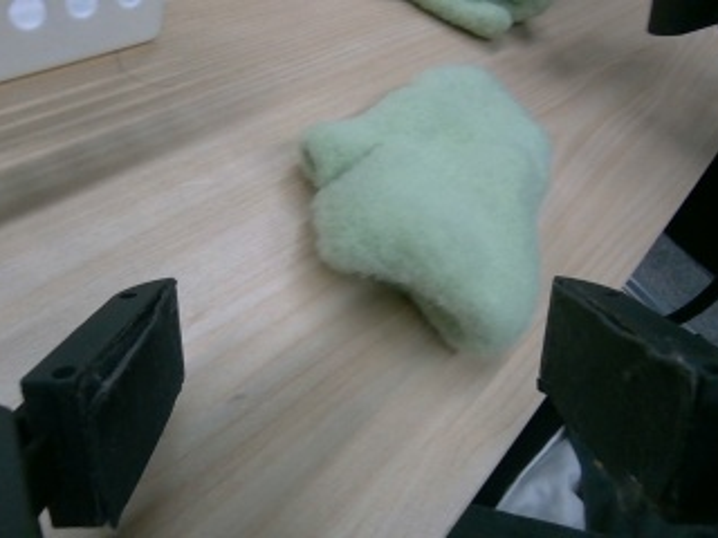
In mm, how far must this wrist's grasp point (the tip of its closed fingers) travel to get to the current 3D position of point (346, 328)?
26

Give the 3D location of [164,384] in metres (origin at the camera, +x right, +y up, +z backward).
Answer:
(-0.034, -0.020, -0.084)

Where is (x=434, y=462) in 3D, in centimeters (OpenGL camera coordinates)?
(1.9, -5.1, -12.8)

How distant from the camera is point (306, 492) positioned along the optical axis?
112mm

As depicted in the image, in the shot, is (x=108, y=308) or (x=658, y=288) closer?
(x=108, y=308)

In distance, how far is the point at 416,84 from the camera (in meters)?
0.17

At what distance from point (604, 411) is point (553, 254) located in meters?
0.12

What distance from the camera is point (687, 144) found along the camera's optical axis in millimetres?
272

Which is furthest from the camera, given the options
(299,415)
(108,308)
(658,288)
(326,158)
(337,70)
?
(658,288)

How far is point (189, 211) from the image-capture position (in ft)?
0.44

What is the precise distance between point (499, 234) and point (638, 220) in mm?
114

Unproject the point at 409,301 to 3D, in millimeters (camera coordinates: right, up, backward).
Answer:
(15, -10, -151)

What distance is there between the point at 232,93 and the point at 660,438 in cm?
15.2

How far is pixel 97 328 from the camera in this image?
2.77 inches

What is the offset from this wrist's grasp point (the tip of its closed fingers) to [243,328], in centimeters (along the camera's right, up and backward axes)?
(-3.2, -0.8, -1.1)

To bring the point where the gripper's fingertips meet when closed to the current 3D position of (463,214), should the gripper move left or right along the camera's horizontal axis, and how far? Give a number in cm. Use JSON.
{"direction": "right", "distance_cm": 2.7}

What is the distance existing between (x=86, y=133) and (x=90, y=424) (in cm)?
10.5

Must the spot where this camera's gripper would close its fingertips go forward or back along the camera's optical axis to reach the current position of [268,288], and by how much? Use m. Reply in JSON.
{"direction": "forward", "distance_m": 0.020}

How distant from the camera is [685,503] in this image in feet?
0.22

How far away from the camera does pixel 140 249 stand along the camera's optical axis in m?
0.12

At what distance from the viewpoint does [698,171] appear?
0.859 ft

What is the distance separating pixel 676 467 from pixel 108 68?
6.73 inches

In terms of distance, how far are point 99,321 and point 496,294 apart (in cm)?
9.6

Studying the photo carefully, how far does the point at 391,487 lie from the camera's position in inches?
4.75

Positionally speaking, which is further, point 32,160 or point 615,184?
point 615,184

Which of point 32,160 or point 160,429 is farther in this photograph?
point 32,160

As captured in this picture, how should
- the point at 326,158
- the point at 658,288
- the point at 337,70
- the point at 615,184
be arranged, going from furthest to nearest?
the point at 658,288, the point at 615,184, the point at 337,70, the point at 326,158
